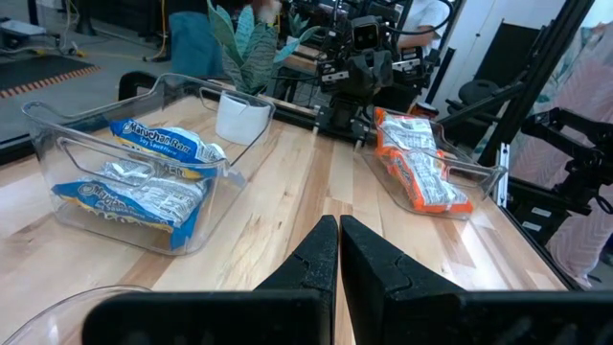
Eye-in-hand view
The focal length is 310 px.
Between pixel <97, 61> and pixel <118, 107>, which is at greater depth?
pixel <97, 61>
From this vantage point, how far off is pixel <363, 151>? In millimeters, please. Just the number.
727
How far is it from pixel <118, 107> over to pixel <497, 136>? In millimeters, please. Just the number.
780
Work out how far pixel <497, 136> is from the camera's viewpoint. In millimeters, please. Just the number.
703
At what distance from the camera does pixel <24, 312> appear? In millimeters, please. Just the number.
216
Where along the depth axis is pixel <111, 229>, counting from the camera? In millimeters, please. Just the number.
304
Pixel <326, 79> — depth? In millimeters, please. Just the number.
559
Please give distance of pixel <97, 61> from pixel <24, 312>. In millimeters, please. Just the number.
4401
